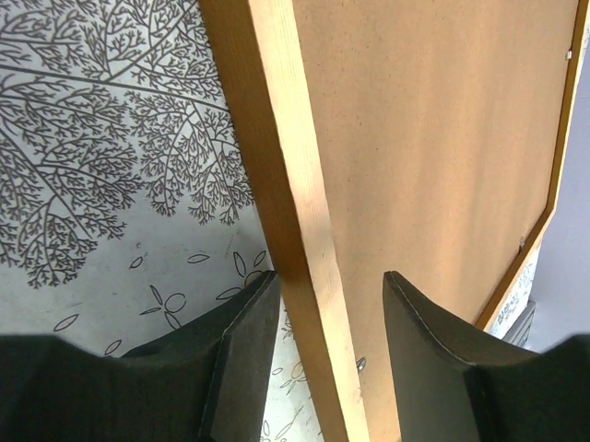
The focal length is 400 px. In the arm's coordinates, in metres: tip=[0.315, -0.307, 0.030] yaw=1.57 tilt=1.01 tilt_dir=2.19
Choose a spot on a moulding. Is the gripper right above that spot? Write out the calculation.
Moulding: at (296, 184)
Where the gripper would land: (331, 275)
Offset right in the picture ≈ -0.018 m
Offset up in the picture ≈ 0.039 m
Picture right, in the arm's axes = (cos(yaw), sin(yaw)) = (cos(1.57), sin(1.57)) = (0.001, 1.000)
Picture up, in the arm's axes = (-sin(yaw), cos(yaw)) = (-1.000, 0.001)
Move = offset right × picture right + offset up × picture up = -0.018 × (0.001, 1.000) + 0.039 × (-1.000, 0.001) = (-0.039, -0.018) m
Target = tip + move = (0.315, -0.307) + (-0.039, -0.018) = (0.276, -0.325) m
Distance to move = √((-0.039)² + (-0.018)²) = 0.043 m
Lined up (within 0.02 m)? 0.043 ≥ 0.02, so no
